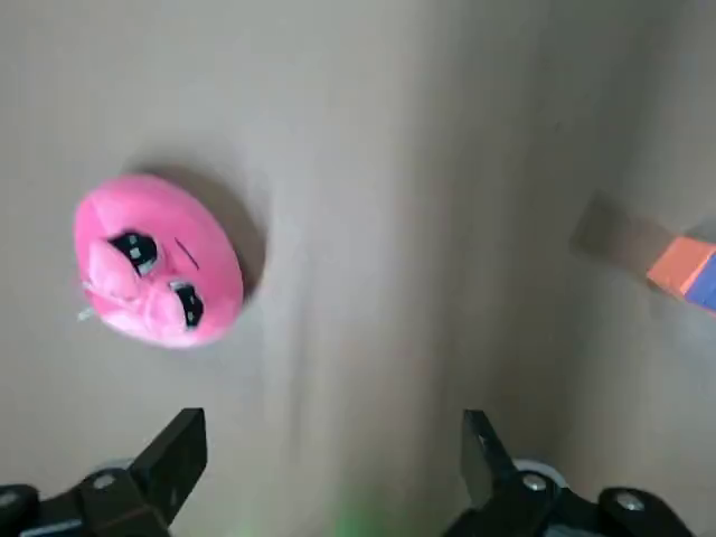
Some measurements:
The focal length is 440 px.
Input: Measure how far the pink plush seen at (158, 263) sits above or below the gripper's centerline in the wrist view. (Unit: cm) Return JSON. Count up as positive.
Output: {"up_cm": 3.2}
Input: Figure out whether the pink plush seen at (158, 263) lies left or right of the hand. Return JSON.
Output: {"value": "left"}
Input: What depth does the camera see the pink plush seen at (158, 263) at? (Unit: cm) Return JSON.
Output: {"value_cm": 38.0}
